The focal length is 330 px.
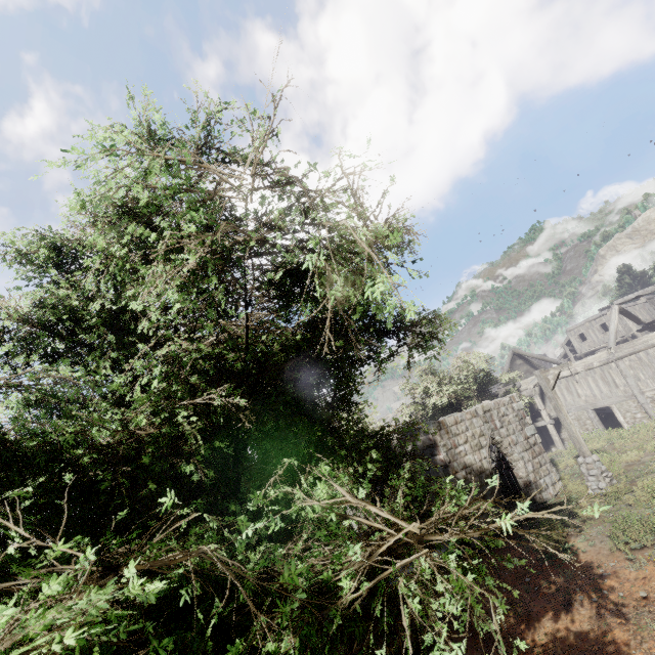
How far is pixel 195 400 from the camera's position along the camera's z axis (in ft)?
12.8

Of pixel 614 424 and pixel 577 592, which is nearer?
pixel 577 592

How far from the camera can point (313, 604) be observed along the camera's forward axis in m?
1.76

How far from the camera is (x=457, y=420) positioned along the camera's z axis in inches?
555

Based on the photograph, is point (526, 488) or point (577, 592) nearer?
point (577, 592)

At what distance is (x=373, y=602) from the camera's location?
6.33 ft

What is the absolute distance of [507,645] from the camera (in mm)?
7926

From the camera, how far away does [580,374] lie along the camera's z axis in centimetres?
2322

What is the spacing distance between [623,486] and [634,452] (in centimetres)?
439

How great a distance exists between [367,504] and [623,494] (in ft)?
46.2

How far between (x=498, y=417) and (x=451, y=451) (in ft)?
11.9

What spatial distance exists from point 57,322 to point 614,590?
12.9 metres

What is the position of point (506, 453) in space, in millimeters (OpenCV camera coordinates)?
(7933, 5614, 14547)

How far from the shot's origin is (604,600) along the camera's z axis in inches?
302

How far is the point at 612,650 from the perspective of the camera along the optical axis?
21.0 ft

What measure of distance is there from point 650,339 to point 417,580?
85.8 feet

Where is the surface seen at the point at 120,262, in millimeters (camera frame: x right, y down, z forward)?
(-2949, -925, 4660)

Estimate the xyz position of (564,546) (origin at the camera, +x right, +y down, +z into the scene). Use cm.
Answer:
(731, 674, 1010)

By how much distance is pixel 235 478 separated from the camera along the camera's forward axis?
4.86 metres

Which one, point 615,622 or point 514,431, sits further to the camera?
point 514,431

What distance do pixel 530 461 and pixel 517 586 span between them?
21.2 ft

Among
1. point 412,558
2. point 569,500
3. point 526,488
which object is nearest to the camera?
point 412,558

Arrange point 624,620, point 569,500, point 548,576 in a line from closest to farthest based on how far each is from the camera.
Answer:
point 624,620 < point 548,576 < point 569,500
